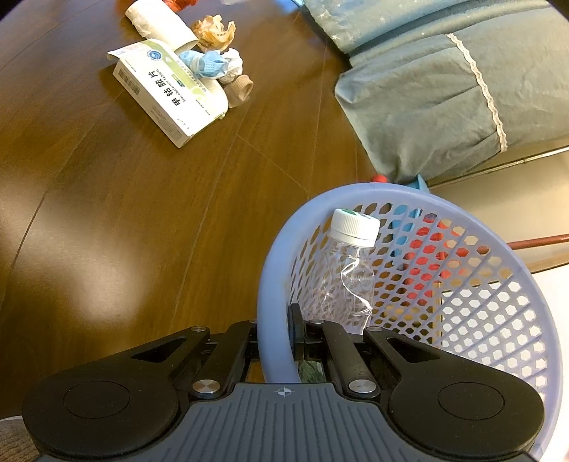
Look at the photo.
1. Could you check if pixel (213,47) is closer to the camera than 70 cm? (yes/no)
yes
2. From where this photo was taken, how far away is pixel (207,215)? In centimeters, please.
27.0
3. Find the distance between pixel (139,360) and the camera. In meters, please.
0.060
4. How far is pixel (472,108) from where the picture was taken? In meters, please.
0.471
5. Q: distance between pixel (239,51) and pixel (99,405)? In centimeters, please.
48.7
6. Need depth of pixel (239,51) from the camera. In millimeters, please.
366
